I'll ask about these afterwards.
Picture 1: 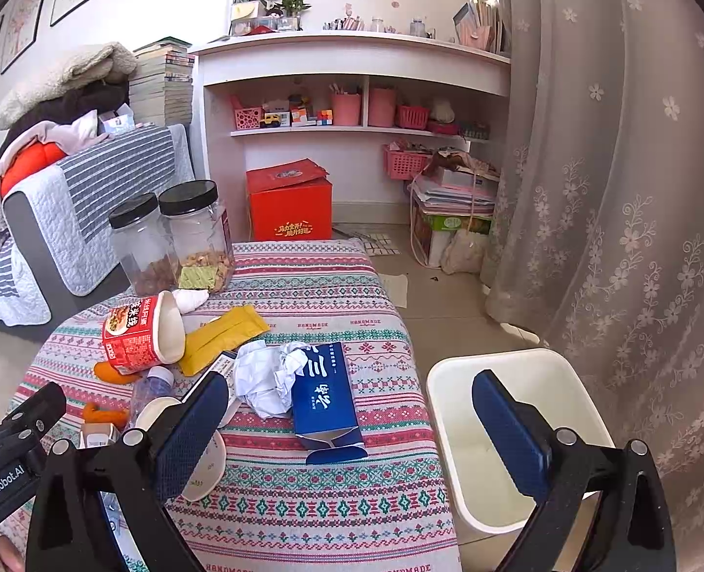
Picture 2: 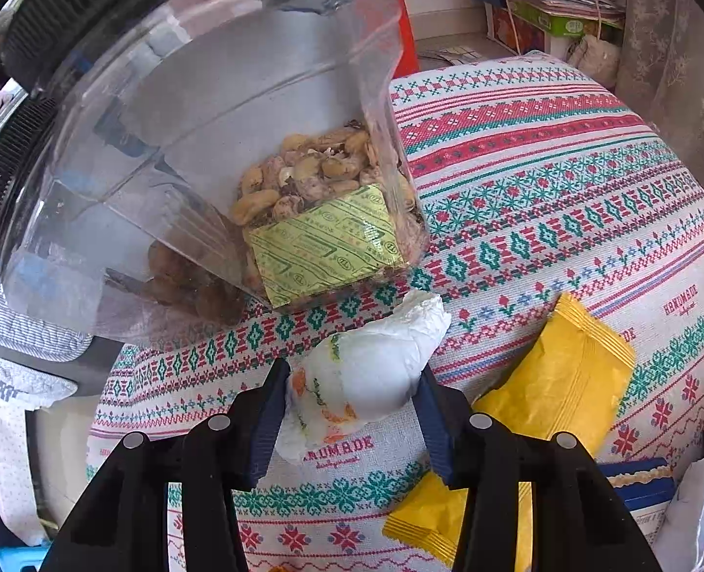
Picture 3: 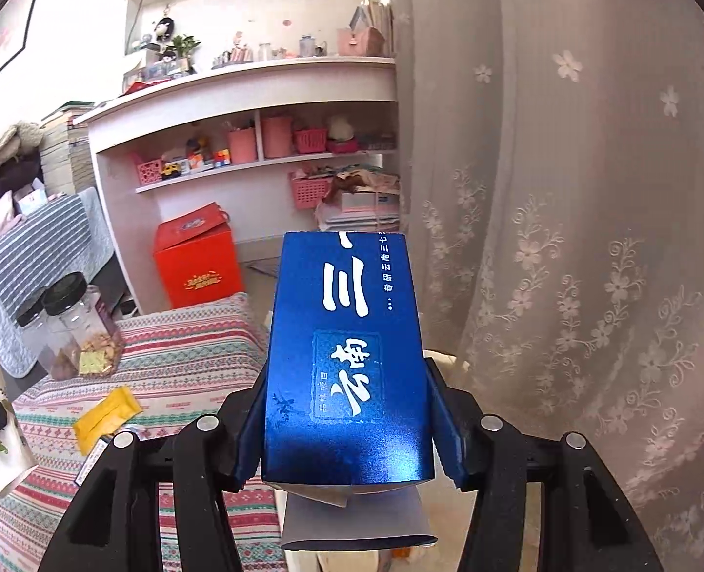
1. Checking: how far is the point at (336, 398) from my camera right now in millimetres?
95 mm
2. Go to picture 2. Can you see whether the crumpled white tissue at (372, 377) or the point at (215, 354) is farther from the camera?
the point at (215, 354)
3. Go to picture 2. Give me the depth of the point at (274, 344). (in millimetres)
154 mm
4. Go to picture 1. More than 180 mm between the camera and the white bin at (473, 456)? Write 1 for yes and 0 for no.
1
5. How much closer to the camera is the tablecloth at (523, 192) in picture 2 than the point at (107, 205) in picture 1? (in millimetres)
420 mm
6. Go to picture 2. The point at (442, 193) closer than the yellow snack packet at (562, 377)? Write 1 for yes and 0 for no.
0
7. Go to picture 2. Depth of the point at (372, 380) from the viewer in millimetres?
95 mm
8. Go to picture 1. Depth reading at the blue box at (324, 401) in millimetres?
258 mm
